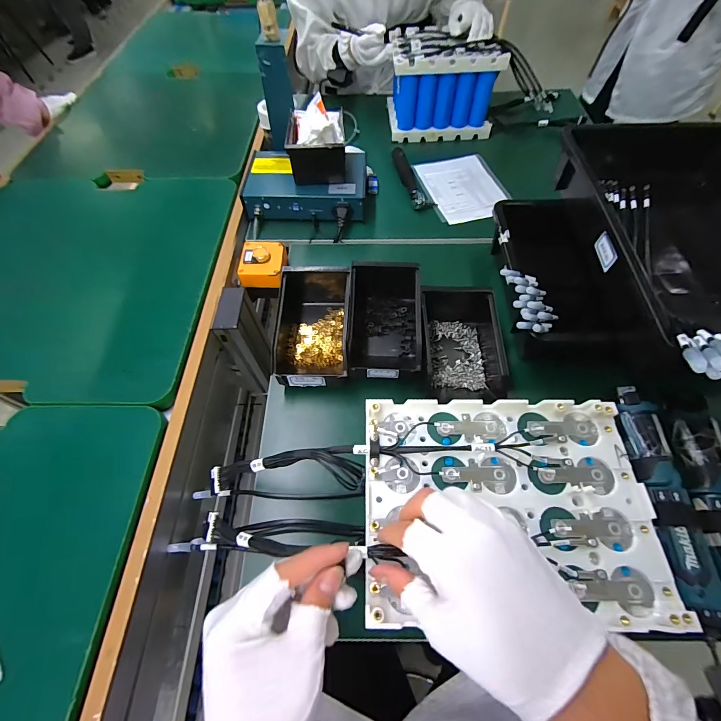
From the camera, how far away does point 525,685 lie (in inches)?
7.08

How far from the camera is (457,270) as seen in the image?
2.061 feet

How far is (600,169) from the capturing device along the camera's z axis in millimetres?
646

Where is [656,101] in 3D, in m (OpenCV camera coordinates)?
(0.957, -0.837, 1.136)

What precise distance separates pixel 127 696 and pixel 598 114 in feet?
6.100

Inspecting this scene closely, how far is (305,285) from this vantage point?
595 mm

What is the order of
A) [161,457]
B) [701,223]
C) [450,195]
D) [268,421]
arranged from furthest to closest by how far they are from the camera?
[450,195]
[701,223]
[268,421]
[161,457]

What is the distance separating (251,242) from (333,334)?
224mm

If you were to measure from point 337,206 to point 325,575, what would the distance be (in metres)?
0.601

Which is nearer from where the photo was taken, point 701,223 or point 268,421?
point 268,421

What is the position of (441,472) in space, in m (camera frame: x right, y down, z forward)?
(0.070, 0.097, 0.306)

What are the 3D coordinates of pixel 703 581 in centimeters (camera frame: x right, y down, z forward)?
(34.3, 22.0, 35.1)

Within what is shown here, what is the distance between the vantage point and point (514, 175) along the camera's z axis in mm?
863

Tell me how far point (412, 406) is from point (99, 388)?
0.485 m

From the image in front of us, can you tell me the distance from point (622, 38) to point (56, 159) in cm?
167.1

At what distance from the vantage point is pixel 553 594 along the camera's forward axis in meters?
0.201

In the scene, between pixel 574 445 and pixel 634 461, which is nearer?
pixel 574 445

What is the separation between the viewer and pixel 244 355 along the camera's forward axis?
593 mm

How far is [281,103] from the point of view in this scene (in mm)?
695

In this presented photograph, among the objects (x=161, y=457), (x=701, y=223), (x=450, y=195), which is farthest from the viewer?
(x=450, y=195)

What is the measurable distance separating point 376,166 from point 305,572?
0.788 meters

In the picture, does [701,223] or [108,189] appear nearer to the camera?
[701,223]

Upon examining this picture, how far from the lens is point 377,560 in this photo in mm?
270
